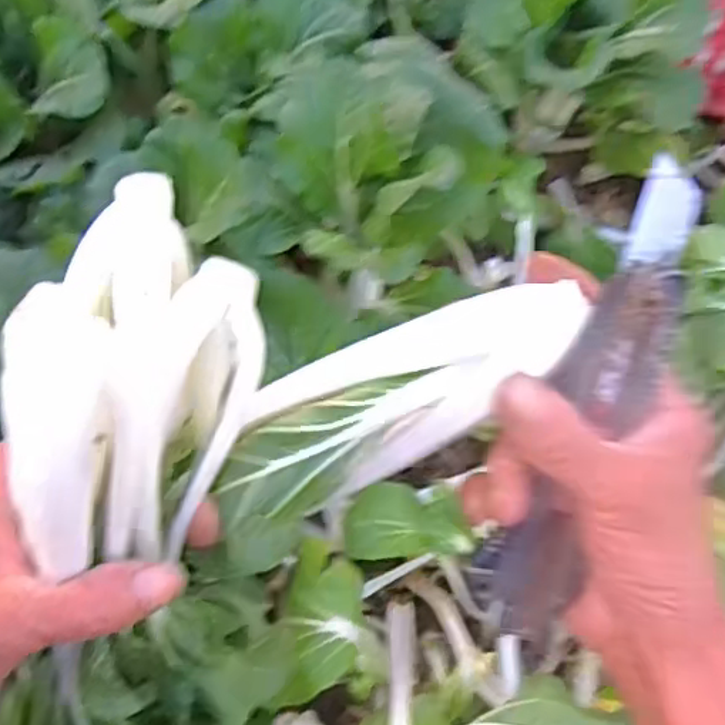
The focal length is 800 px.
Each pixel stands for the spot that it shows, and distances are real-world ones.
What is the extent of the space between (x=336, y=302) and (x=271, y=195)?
144 millimetres

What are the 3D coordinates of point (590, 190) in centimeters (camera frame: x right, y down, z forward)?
(27.8, -21.0, 98.3)

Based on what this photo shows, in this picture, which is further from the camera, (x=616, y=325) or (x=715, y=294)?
(x=715, y=294)

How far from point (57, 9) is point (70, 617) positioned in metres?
0.63

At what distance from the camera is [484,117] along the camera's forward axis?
2.304 ft

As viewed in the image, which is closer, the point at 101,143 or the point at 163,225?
the point at 163,225

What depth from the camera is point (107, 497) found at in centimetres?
24.2

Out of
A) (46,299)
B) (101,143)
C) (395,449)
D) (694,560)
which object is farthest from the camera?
(101,143)

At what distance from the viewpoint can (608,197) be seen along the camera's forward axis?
969 mm

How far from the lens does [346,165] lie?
67.9 centimetres

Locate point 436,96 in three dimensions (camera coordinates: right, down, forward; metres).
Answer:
(0.064, -0.229, 0.697)

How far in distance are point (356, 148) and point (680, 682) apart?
1.620ft

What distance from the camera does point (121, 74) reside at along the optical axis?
693mm

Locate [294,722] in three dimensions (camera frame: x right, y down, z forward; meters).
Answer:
(-0.052, 0.272, 0.597)

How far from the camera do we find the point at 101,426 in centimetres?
21.9

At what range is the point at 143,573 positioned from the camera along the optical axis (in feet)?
0.85

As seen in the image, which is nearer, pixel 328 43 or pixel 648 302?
pixel 648 302

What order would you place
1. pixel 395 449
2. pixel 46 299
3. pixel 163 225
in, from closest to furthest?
pixel 46 299
pixel 163 225
pixel 395 449

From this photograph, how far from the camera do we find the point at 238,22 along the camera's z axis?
73.2cm

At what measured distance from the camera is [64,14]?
2.294 feet

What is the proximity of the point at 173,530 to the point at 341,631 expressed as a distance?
13.40 inches

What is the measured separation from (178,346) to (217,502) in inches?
2.92

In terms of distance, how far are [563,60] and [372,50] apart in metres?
0.20
